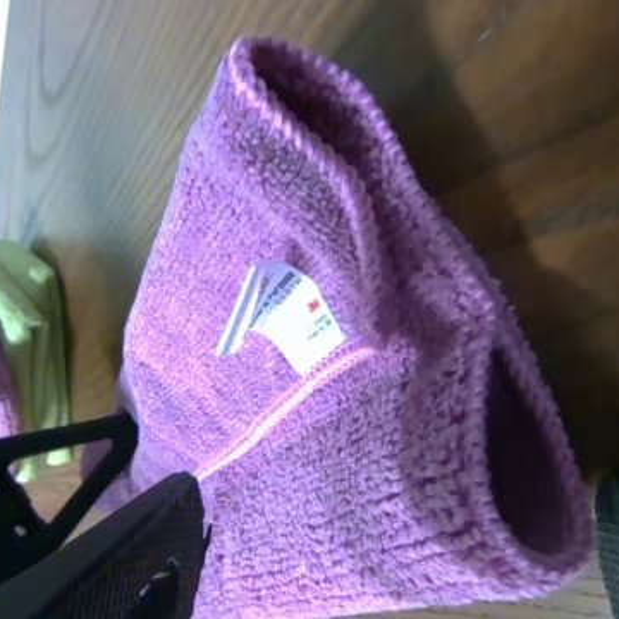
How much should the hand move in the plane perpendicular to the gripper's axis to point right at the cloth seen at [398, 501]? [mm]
1 millimetre right, 2 millimetres up.
